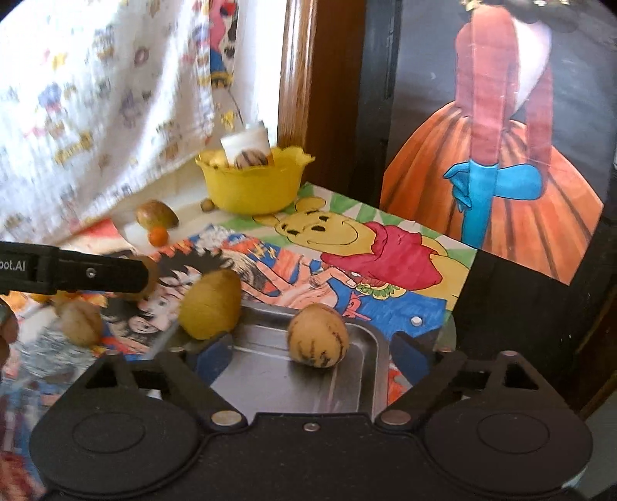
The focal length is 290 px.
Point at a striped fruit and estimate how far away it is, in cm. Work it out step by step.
Position in the image: (319, 335)
Endpoints: (288, 325), (349, 346)
Size in pixels = sqrt((349 - 288)^2 + (346 - 325)^2) = 65 px
Actual size: about 5.2 cm
Distance from the camera = focal length * actual size / size in pixels = 290 * 5.2 / 65 = 23.2 cm
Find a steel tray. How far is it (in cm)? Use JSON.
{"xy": [363, 385], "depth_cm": 21.6}
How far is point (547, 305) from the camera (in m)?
0.599
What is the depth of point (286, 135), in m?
0.574
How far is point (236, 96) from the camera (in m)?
0.517
